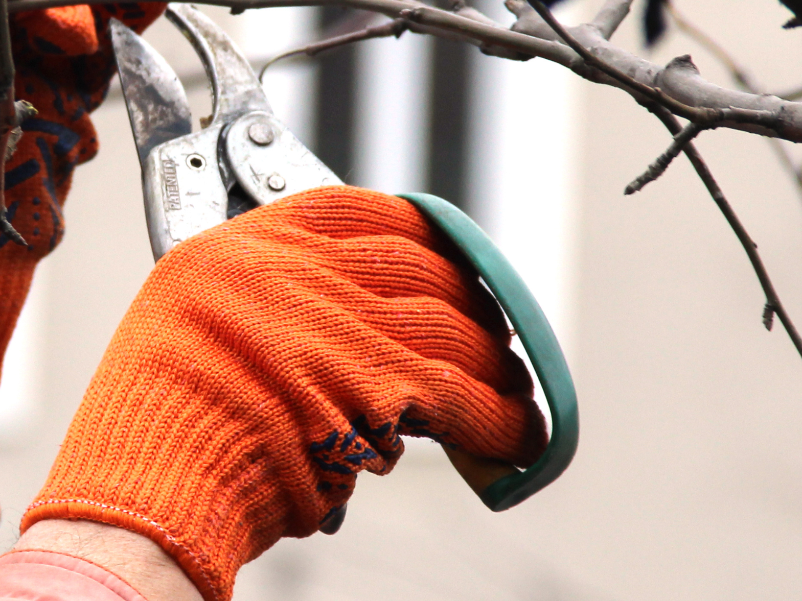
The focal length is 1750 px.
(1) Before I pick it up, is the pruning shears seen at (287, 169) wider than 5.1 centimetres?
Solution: yep
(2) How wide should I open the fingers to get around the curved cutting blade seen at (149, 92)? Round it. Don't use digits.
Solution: two centimetres
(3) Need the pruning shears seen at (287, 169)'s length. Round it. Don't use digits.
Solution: twenty-one centimetres
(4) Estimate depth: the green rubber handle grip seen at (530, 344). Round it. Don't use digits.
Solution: fifty-five centimetres
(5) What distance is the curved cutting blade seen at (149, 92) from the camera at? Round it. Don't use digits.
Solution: sixty centimetres
